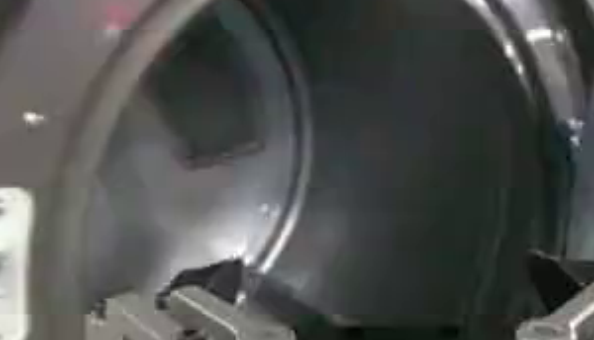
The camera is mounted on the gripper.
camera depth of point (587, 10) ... 57 cm.
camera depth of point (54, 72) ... 37 cm.
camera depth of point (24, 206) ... 38 cm.
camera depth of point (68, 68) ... 38 cm.
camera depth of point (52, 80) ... 37 cm.
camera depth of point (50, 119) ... 38 cm.
